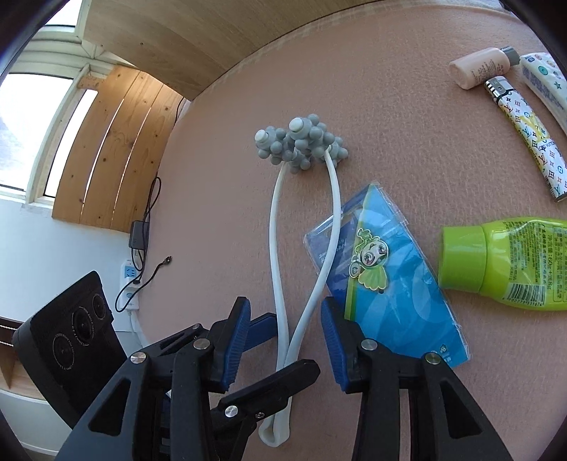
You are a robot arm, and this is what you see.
**Question:** What's the camera's distance to the blue card packet at (x=387, y=284)?
**Answer:** Approx. 10.1 centimeters

**Question:** From where the camera stands, is the spot at (x=167, y=376) or the spot at (x=362, y=307) closer?
**Answer:** The spot at (x=167, y=376)

**Question:** Tell me if the spot at (x=136, y=316) is nearer to the camera than 90 centimeters. Yes or no?
**Answer:** Yes

**Question:** The spot at (x=347, y=415) is how far from the camera?
**Answer:** Approx. 10.4 centimeters

**Question:** Tell me the distance from the viewpoint to the spot at (x=298, y=128).
**Answer:** Approx. 10.6 centimeters

**Question:** Tell me: the spot at (x=258, y=68) or the spot at (x=321, y=168), which is nearer the camera?
**Answer:** The spot at (x=321, y=168)

**Question:** Any idea how far the blue card packet at (x=387, y=284) is from the spot at (x=136, y=316)?
**Answer:** Approx. 59.3 centimeters

**Question:** The spot at (x=321, y=168) to the spot at (x=298, y=128), how far?
**Answer:** Approx. 4.5 centimeters

